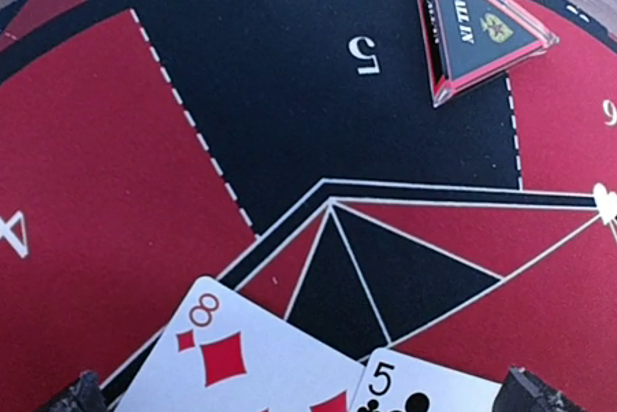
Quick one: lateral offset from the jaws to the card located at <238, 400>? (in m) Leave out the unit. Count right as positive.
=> -0.016
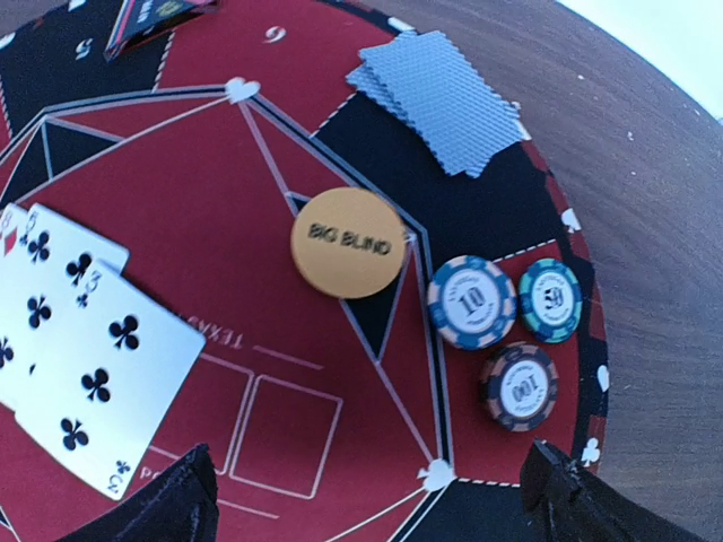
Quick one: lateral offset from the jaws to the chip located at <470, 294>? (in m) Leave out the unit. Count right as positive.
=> +0.043
